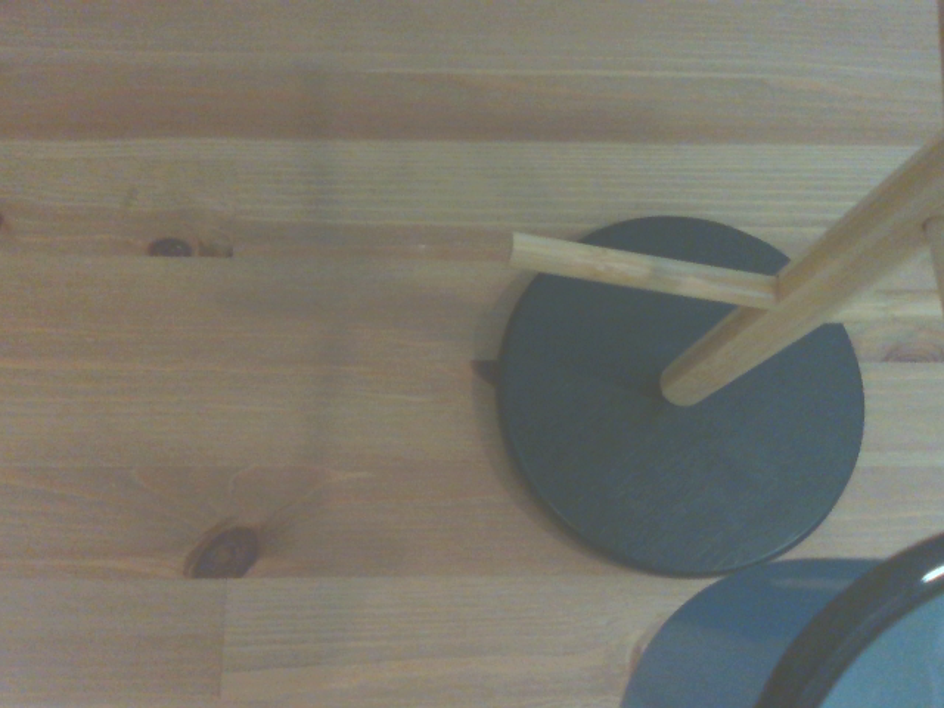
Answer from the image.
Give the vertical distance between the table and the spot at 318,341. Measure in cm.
About 0.0 centimetres.
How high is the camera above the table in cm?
About 38.2 centimetres.
